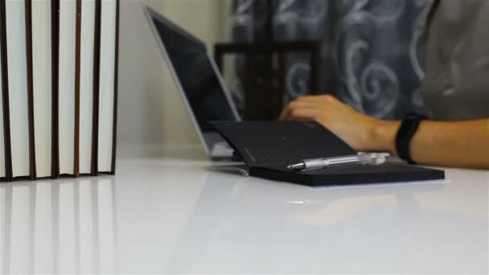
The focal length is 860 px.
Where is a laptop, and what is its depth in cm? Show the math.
Location: (196, 82)
Endpoints: (148, 6), (232, 156)
Span in the image = sqrt((232 - 148)^2 + (156 - 6)^2) = 172 px
Real span ≈ 25.1 cm
Distance = focal length * real span / span in the image = 860 * 25.1 / 172 = 125.5 cm
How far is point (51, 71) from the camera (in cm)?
87.4
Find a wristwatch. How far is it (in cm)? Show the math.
Location: (408, 135)
Endpoints: (401, 158), (413, 112)
Span in the image = sqrt((413 - 401)^2 + (158 - 112)^2) = 48 px
Real span ≈ 6.3 cm
Distance = focal length * real span / span in the image = 860 * 6.3 / 48 = 112.9 cm
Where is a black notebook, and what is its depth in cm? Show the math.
Location: (306, 145)
Endpoints: (211, 123), (444, 178)
Span in the image = sqrt((444 - 211)^2 + (178 - 123)^2) = 239 px
Real span ≈ 26.9 cm
Distance = focal length * real span / span in the image = 860 * 26.9 / 239 = 96.8 cm
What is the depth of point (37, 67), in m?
0.866
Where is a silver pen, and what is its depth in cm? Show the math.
Location: (339, 162)
Endpoints: (287, 166), (389, 155)
Span in the image = sqrt((389 - 287)^2 + (166 - 155)^2) = 103 px
Real span ≈ 11.2 cm
Distance = focal length * real span / span in the image = 860 * 11.2 / 103 = 93.5 cm
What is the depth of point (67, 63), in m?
0.884
